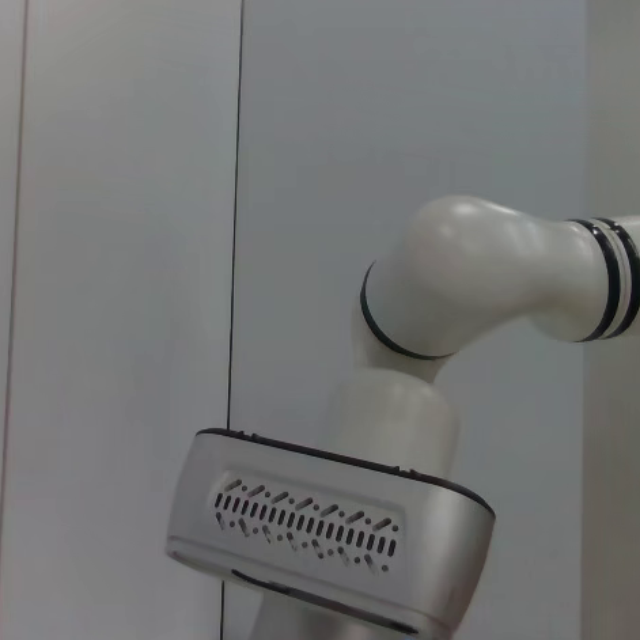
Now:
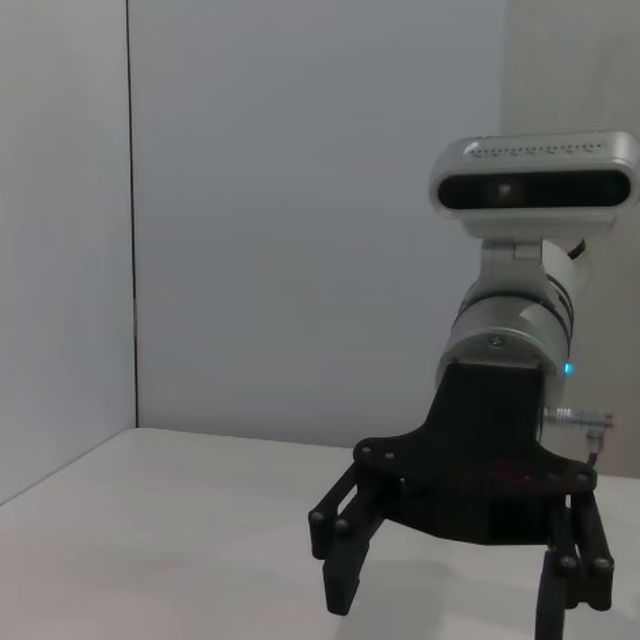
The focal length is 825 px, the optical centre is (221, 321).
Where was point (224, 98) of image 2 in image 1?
[317, 335]
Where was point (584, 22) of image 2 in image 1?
out of view
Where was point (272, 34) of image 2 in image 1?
[362, 281]
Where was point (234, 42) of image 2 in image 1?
[327, 287]
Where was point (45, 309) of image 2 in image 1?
[141, 529]
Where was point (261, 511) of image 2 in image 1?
out of view
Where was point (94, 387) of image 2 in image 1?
[182, 608]
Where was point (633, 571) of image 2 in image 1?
out of view
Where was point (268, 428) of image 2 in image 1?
out of view
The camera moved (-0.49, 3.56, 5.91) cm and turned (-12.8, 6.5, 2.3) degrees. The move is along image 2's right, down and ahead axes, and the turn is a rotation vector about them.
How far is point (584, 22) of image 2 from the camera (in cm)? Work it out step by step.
In image 1: out of view, so can't triangulate
Depth by eye: about 150.7 cm
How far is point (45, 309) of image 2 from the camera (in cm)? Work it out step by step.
In image 1: (141, 529)
Lens distortion: small
Corrected for the turn = (141, 529) rotated by (12.8, -6.5, -2.3) degrees = (53, 347)
Disparity in y = 347 - 309 = 38 px
Pixels from centre = 347 - 321 = 26 px
Depth = (focal length * move down - pixels from centre * move ahead) / disparity = (825 * 3.56 - 26 * 5.91) / 38 = (2937 - 153.66) / 38 = 2783.34 / 38 = 73.2 cm
